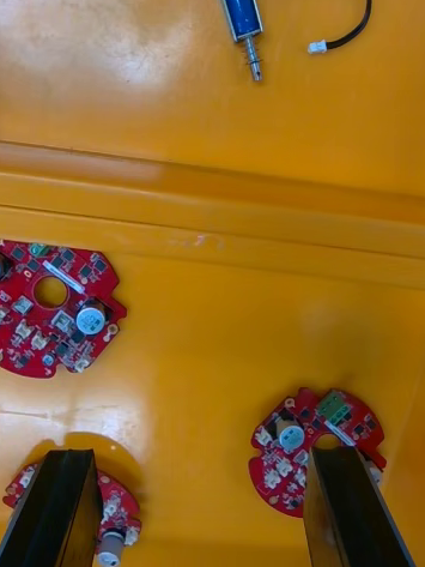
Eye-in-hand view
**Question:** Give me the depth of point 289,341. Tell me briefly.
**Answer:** In this image, the depth of point 289,341 is roughly 29.8 centimeters.

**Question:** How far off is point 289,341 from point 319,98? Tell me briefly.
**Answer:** The distance from point 319,98 to point 289,341 is 14.5 centimeters.

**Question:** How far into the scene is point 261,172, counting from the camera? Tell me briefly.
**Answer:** Point 261,172 appears at a camera distance of 26.1 centimeters.

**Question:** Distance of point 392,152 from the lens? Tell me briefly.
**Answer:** Point 392,152 lies at roughly 26.0 centimeters from the camera.

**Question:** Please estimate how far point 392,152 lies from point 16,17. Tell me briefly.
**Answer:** The real-world distance between point 392,152 and point 16,17 is approximately 21.5 centimeters.

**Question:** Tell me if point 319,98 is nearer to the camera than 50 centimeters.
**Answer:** yes

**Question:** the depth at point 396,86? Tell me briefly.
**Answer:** The range from the camera to point 396,86 is 24.7 centimeters.

